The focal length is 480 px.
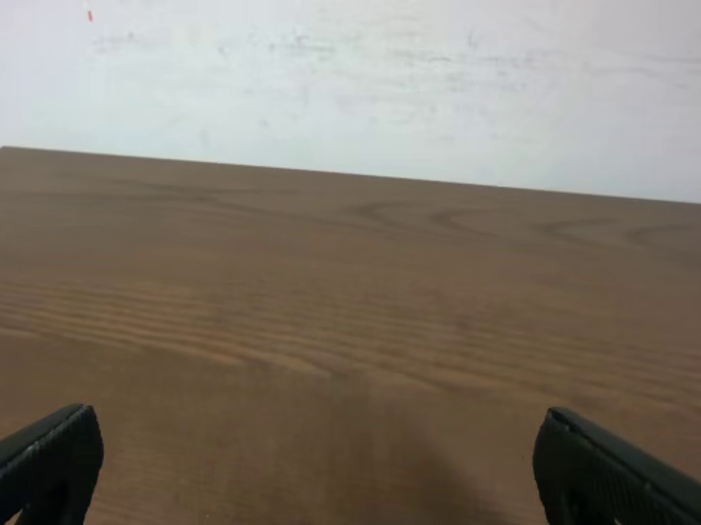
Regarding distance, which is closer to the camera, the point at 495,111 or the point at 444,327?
the point at 444,327

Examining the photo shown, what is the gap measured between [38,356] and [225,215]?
24.1 centimetres

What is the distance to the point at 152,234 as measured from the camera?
0.469 meters

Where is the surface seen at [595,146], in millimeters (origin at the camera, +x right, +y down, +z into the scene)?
(299, -142, 603)

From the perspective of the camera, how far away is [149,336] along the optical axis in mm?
347

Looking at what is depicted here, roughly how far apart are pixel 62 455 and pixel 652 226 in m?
0.617

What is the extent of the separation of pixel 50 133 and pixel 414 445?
667mm

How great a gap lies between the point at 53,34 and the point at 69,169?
178 mm

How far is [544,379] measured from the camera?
1.118 feet

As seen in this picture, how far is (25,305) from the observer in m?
0.365

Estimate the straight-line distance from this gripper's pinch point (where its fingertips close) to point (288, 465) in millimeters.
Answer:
195

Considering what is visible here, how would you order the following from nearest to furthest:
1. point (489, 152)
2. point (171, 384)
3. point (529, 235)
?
point (171, 384) < point (529, 235) < point (489, 152)

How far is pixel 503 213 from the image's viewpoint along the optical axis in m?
0.556

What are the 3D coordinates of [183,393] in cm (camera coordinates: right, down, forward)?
(-11.1, 8.7, 30.6)

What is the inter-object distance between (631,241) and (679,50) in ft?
0.733

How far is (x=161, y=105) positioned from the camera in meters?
0.623

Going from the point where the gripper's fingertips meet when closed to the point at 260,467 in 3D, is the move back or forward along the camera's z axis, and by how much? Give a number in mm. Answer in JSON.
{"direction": "forward", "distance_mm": 172}

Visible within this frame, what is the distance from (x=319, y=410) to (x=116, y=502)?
0.412 ft

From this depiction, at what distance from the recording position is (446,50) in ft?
1.867

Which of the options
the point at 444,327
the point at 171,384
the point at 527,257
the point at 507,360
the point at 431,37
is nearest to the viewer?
the point at 171,384

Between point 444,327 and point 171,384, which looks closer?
point 171,384

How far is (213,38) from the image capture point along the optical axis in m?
0.578

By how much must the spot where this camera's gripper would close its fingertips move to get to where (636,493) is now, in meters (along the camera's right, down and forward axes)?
(0.049, -0.001, -0.025)

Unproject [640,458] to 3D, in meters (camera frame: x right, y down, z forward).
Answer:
(0.044, 0.030, 0.075)

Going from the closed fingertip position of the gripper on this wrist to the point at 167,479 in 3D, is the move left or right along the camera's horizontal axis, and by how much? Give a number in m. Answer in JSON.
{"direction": "left", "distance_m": 0.094}

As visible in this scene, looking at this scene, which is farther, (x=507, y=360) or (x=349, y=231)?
(x=349, y=231)

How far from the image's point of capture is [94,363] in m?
0.320
